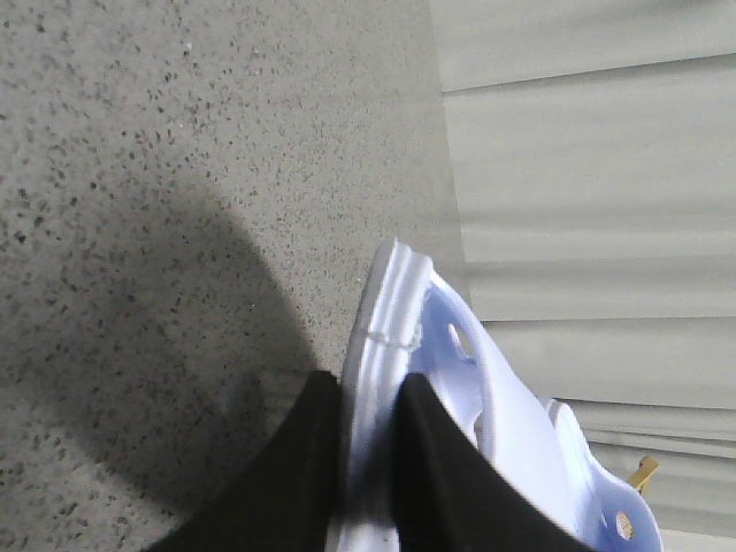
estimated depth of the spot at pixel 204,334 = 8.2 in
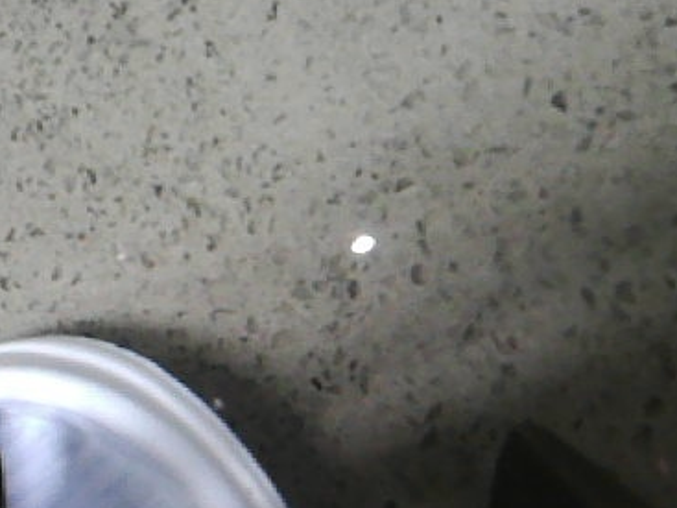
estimated depth of the spot at pixel 615,446 = 5.0 in
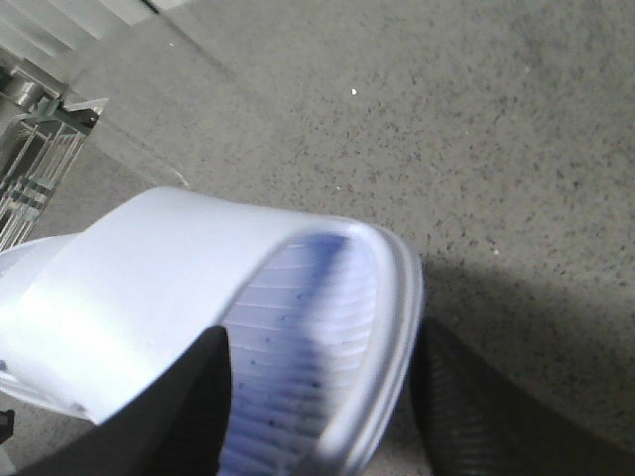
estimated depth of the spot at pixel 164,314 = 5.7 in
